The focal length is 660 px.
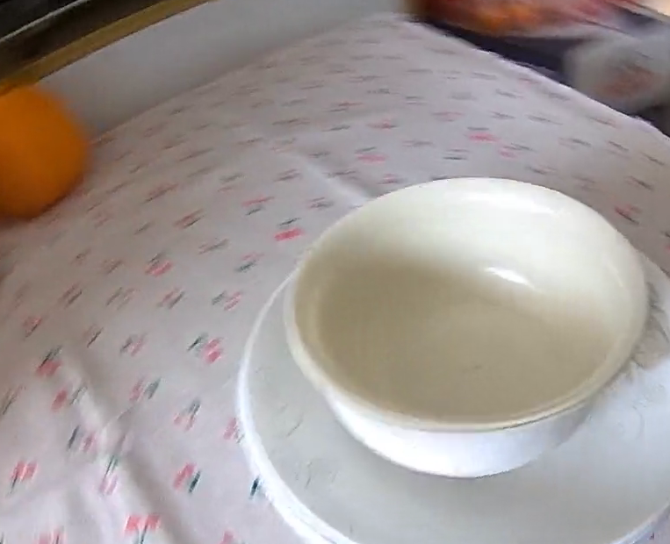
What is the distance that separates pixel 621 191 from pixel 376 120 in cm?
17.5

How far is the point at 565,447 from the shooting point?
0.22m

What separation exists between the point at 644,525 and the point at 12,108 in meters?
0.42

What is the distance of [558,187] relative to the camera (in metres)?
0.37

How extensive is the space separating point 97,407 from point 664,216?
0.32 m

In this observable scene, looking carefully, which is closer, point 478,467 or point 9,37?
point 478,467

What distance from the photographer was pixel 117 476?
0.848 ft

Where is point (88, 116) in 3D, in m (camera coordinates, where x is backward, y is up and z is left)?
(-0.509, 0.137, 0.200)

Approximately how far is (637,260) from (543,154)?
216 millimetres

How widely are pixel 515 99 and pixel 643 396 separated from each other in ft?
0.93

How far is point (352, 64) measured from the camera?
0.53 metres

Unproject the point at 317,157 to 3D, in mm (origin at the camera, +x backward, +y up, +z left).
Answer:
(-425, 75, 11)

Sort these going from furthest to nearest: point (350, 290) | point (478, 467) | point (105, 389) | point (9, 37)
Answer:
point (9, 37), point (105, 389), point (350, 290), point (478, 467)

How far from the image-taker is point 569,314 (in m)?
0.22

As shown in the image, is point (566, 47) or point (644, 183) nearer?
point (644, 183)

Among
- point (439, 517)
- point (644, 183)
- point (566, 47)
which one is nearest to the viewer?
point (439, 517)

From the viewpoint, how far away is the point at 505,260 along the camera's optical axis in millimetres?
239

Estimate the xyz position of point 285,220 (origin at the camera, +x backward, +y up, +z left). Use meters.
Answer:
(-0.380, 0.030, 0.028)

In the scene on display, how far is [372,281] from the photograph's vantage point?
23.3 cm

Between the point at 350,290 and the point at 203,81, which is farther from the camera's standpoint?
the point at 203,81

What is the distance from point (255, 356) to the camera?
0.816ft

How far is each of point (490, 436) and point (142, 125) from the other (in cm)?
42.8

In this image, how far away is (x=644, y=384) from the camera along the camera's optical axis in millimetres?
227
